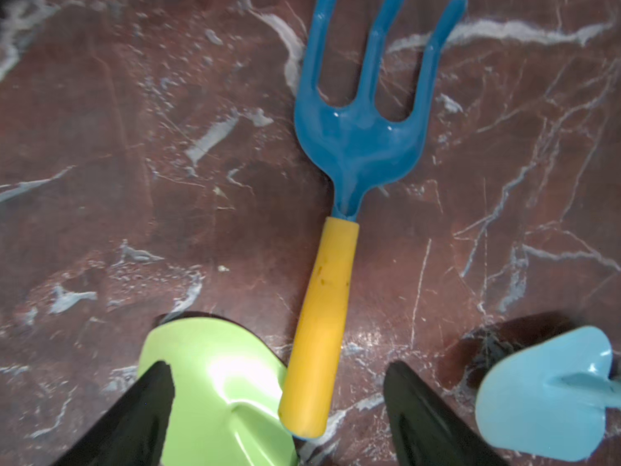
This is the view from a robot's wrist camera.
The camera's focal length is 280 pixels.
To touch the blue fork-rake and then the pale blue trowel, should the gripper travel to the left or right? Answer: right
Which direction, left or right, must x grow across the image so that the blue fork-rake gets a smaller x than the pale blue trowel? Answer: right
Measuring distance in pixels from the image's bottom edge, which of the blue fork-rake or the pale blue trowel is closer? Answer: the pale blue trowel
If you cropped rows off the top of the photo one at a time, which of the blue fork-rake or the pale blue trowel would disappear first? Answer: the blue fork-rake
